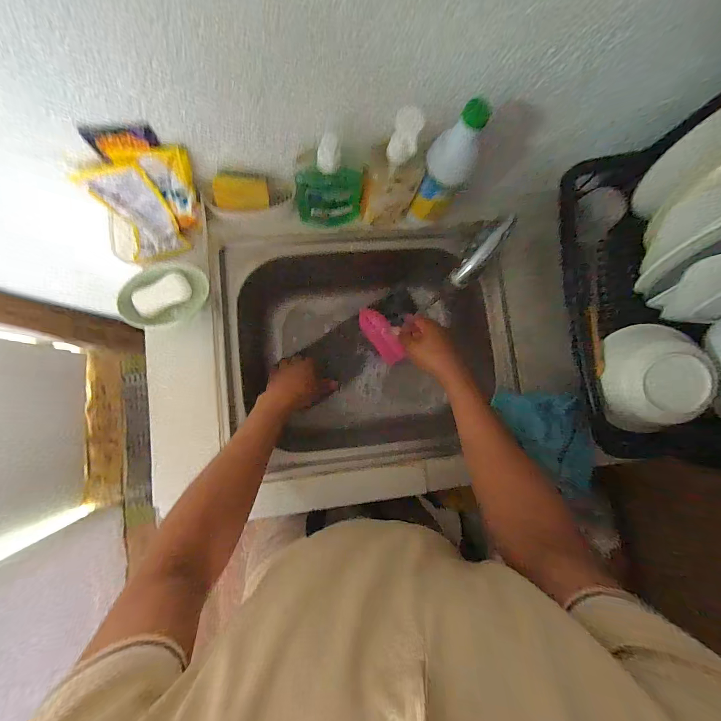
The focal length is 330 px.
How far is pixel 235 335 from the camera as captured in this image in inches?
21.22

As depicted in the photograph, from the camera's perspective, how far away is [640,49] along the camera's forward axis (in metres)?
0.362

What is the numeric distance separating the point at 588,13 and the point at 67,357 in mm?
1512

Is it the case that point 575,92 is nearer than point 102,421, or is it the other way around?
point 575,92

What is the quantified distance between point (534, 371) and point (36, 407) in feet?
4.685

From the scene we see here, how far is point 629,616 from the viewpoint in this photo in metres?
0.255

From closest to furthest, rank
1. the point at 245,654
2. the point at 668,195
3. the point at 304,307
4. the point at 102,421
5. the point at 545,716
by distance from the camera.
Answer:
the point at 545,716, the point at 245,654, the point at 668,195, the point at 304,307, the point at 102,421

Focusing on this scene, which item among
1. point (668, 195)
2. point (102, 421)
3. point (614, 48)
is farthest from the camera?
point (102, 421)

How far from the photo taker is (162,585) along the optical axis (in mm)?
302

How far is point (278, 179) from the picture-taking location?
483 mm

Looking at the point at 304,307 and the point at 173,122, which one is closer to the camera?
the point at 173,122

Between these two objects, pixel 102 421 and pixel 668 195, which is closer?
pixel 668 195

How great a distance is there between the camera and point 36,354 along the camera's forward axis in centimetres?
104.5

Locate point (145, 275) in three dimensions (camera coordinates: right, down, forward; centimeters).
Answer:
(-30.3, -12.0, 46.9)

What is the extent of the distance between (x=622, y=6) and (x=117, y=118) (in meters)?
0.532

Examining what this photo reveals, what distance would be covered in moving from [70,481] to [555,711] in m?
1.520

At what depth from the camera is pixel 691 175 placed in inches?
15.03

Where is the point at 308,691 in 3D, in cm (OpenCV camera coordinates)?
(-2.7, 17.6, 17.6)

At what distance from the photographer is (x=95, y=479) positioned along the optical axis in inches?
47.94

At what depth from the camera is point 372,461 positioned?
54.7 centimetres

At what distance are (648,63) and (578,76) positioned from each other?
0.230ft

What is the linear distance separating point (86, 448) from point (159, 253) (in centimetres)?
110.1

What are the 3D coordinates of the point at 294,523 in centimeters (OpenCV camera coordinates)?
(-10.1, 24.8, 50.6)
